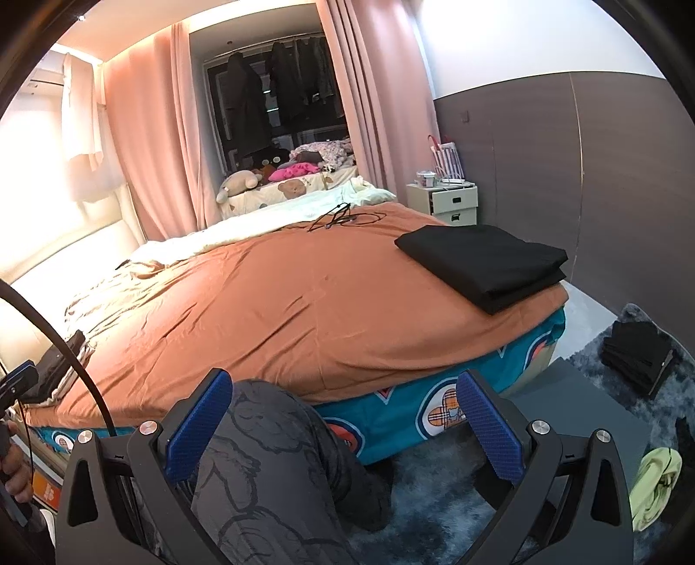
What's the camera's distance to the spot at pixel (540, 312)? Answer in m. 0.413 meters
How far from the spot at pixel (461, 334) is the spot at pixel (458, 347)? Answer in m. 0.024 meters
what is distance of the spot at pixel (415, 342) to the camera
Answer in m. 0.417 meters
What is the distance between the camera and the spot at pixel (461, 334)? Answer in m. 0.416 meters
